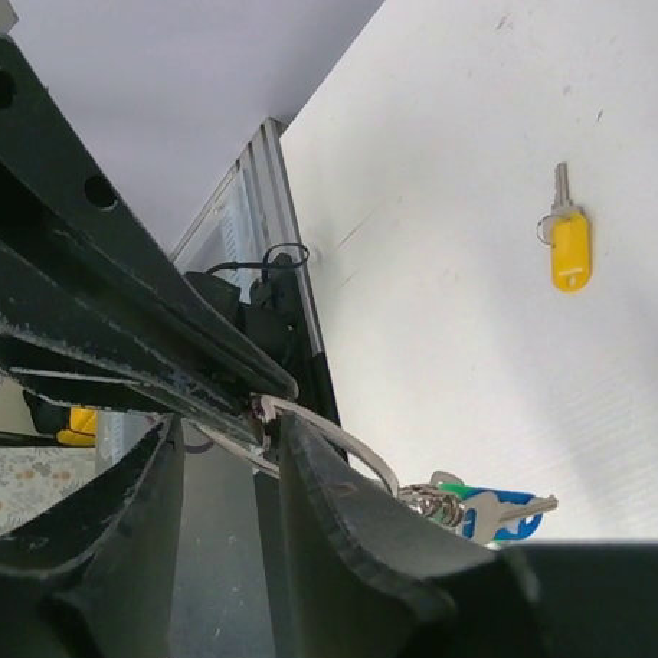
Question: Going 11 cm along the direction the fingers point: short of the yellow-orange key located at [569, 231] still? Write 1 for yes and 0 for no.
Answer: 1

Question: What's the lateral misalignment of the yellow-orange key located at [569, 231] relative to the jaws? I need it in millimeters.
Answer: right by 197

